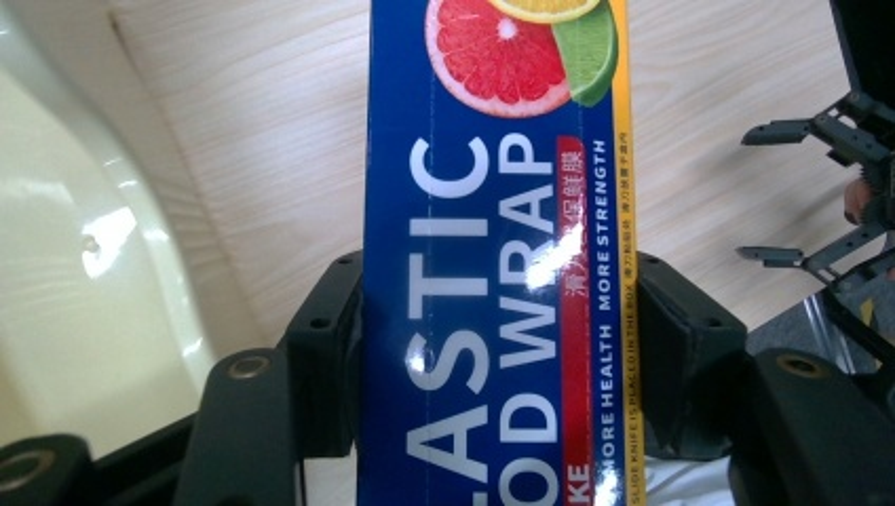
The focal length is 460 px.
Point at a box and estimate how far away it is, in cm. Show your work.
Location: (501, 422)
Edges: (366, 252), (634, 252)
Apparent size = 634 - 366 = 268 px
True size ≈ 5.1 cm
Depth = focal length × true size / apparent size = 460 × 5.1 / 268 = 8.8 cm
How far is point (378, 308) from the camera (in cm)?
8.4
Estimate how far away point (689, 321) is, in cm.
7.3
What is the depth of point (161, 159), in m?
0.287
